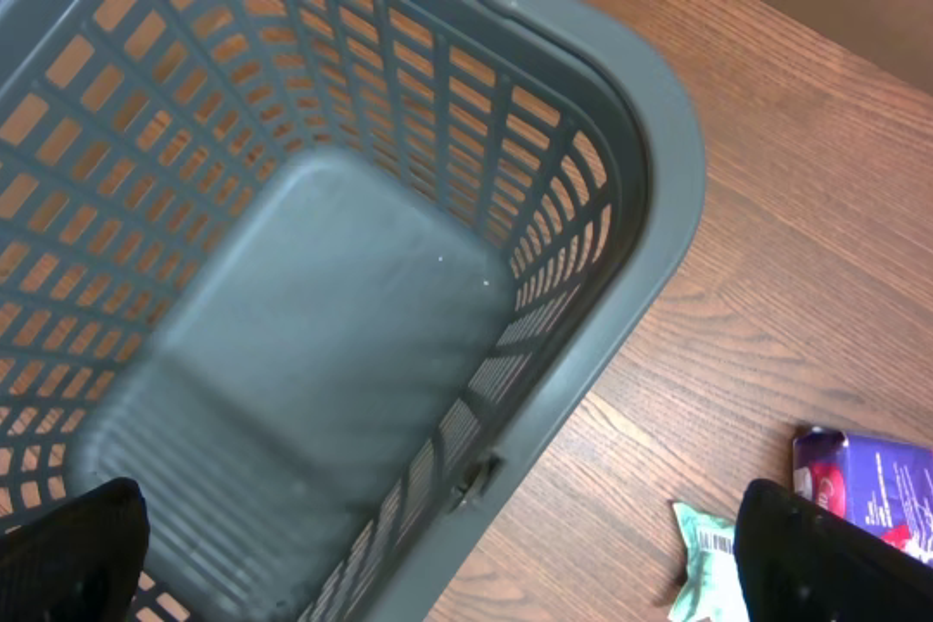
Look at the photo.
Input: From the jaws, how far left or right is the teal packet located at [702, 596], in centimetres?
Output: right 20.4 centimeters
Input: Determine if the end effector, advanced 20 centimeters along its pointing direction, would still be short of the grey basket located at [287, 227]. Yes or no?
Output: yes
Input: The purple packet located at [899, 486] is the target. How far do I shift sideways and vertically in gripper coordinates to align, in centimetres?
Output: right 32.0 centimeters and down 20.1 centimeters
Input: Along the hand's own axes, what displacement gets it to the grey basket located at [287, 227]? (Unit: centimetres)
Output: left 12.2 centimeters, down 7.1 centimeters and forward 38.7 centimeters
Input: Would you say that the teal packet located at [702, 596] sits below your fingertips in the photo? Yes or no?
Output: yes
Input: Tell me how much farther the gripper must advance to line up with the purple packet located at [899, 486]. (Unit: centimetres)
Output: around 21.9 centimeters
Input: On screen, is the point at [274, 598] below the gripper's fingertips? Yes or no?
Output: yes
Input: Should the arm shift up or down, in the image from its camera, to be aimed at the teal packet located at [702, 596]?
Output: down
